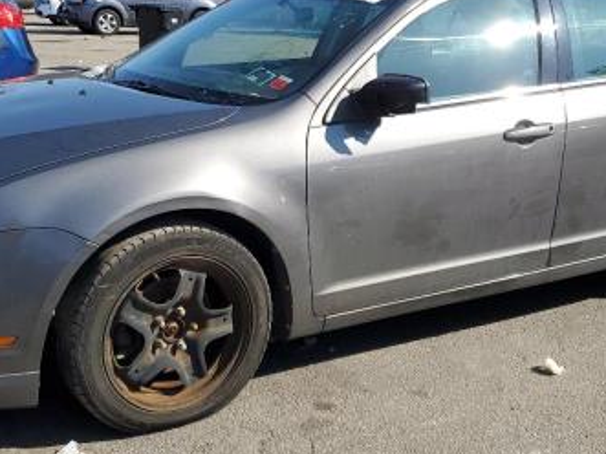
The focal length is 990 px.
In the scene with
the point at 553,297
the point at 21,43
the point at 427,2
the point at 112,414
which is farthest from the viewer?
the point at 21,43

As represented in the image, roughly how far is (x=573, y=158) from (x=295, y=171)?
1383 millimetres

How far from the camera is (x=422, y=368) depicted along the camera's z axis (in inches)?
163

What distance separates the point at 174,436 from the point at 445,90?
174 centimetres

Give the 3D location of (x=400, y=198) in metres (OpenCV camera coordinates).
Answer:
(0.38, -0.11, 3.83)

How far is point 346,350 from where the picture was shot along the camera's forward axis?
4.33 metres

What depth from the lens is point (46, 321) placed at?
10.5ft

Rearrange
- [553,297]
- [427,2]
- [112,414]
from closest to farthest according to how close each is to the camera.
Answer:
[112,414] < [427,2] < [553,297]

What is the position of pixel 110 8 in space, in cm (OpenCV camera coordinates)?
(-524, -596, 2704)

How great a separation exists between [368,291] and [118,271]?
3.45ft

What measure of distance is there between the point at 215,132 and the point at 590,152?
1772 millimetres

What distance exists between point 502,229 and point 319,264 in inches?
35.6

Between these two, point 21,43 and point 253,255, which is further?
point 21,43

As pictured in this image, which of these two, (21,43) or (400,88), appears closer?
(400,88)

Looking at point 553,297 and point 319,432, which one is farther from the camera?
point 553,297

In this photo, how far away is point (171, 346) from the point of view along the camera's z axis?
3.51 meters

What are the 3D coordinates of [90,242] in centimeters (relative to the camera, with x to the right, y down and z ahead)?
(-68, 5, 320)

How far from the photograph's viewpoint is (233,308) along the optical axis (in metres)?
3.57

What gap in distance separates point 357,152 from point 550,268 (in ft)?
3.92

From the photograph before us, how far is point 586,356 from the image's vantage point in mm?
4329

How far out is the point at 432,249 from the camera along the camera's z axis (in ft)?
13.0

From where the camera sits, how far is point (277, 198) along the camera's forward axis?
11.7 ft

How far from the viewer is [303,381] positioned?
4.01 meters
